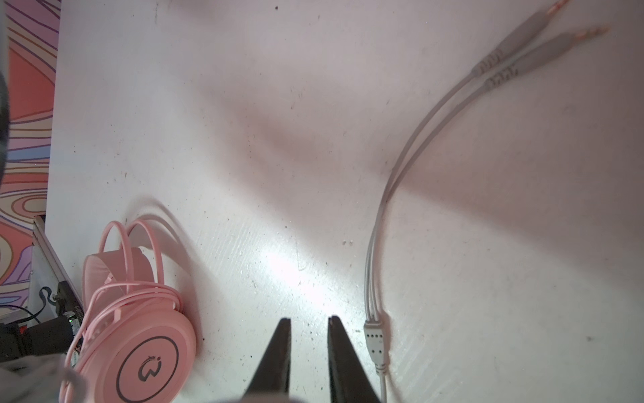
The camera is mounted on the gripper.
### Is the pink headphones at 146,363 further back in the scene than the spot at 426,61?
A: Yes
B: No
A

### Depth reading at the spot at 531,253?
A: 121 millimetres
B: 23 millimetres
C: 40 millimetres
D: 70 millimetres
A

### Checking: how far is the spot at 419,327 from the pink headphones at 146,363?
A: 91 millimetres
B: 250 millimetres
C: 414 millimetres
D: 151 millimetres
B

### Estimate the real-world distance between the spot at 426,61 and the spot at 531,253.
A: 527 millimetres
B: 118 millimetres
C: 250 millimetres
B

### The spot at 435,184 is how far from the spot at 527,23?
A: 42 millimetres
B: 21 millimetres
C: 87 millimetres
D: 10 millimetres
C

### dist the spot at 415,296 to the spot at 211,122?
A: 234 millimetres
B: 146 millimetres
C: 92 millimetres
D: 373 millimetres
A

